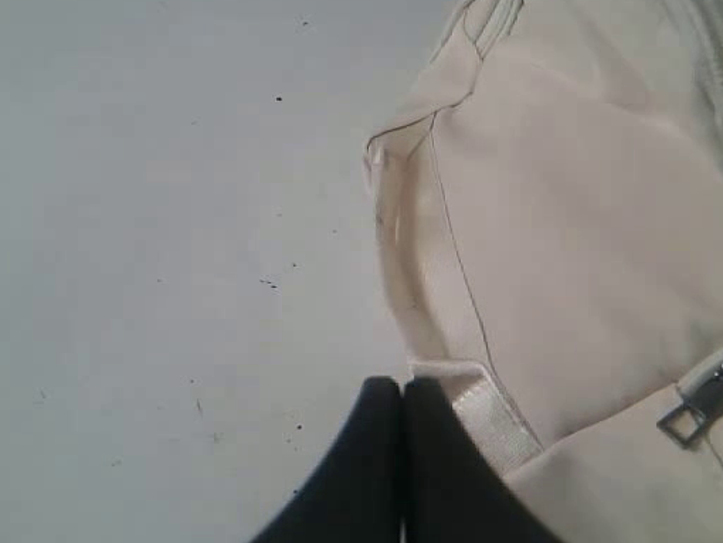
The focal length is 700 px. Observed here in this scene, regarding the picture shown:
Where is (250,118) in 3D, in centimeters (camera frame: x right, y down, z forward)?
(-6.6, -9.1, 41.5)

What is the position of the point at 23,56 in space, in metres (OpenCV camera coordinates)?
(-0.228, -0.146, 0.480)

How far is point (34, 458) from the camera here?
26.7 centimetres

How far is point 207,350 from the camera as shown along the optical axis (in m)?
0.293

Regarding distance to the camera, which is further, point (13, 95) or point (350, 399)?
point (13, 95)

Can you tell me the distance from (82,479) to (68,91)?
0.276 metres

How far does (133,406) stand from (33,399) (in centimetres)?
4.1

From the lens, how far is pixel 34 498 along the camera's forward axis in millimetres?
258

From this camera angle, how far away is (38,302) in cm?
31.8

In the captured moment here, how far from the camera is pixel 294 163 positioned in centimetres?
38.1

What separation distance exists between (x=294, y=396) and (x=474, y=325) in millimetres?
76

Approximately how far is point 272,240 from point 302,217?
0.82 inches

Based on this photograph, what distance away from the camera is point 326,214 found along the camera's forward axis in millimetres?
349

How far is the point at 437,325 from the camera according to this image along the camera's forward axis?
10.72 inches

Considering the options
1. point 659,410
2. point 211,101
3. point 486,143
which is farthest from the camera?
point 211,101

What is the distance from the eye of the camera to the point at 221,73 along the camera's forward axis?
0.455 meters

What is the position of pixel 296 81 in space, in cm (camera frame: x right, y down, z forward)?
(-4.1, -12.1, 44.3)

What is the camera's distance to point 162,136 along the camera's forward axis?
405 millimetres

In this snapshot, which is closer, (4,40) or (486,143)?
(486,143)

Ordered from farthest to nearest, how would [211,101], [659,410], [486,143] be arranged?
[211,101] → [486,143] → [659,410]

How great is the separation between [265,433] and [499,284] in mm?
103

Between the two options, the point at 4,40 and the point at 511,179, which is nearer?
the point at 511,179

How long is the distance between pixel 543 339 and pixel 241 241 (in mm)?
161
